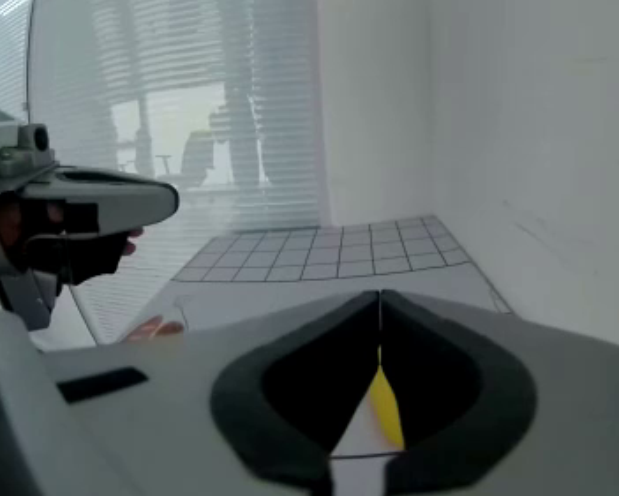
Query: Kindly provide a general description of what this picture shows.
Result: The picture shows a black gripper above a white surface with a yellow object visible between its jaws, a hand-held device at the left, and a window with blinds in the background.
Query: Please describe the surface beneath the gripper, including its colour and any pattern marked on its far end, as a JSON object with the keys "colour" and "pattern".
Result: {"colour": "white", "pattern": "grid of dark lines"}
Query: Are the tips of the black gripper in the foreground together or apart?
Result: The tips of the gripper are together, or very nearly so.
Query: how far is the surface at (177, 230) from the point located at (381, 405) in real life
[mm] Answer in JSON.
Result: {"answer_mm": 726}
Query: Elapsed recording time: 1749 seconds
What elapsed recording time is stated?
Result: 1749 seconds
